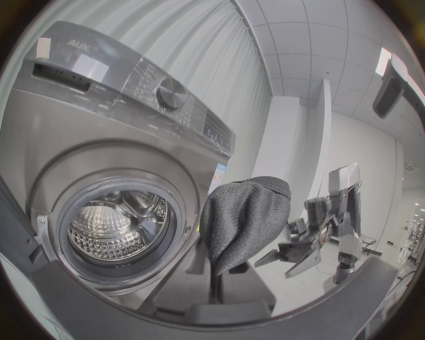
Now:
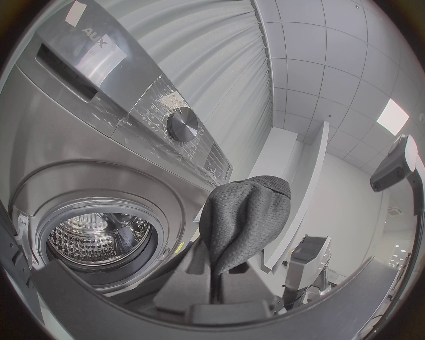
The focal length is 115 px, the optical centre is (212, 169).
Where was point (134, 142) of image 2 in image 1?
[131, 117]
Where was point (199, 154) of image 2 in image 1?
[195, 120]
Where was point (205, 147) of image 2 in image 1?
[200, 114]
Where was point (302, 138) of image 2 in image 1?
[305, 101]
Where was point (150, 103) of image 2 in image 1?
[138, 80]
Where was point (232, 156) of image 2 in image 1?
[237, 132]
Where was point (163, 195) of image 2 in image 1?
[170, 167]
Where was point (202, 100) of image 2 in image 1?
[192, 84]
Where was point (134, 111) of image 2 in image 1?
[125, 90]
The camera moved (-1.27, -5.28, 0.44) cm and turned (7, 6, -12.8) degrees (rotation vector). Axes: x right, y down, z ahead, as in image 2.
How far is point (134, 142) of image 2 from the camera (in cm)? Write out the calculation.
Same point in image 1: (131, 117)
Lens distortion: too large to triangulate
Depth by eye ≈ 14.0 cm
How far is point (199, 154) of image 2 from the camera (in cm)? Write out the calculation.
Same point in image 1: (195, 120)
Lens distortion: small
Corrected for the turn = (195, 120) rotated by (-7, -6, 12.8) degrees = (193, 131)
Shift in y = 131 − 154 = -23 px
Pixels from centre = 131 − 169 = -38 px
Depth = (focal length × move down − pixels from centre × move ahead) ÷ shift = (115 × (-5.28) − (-38) × 0.44) ÷ (-23) = (-607.2 − (-16.72)) ÷ (-23) = -590.48 ÷ (-23) = 25.7 cm
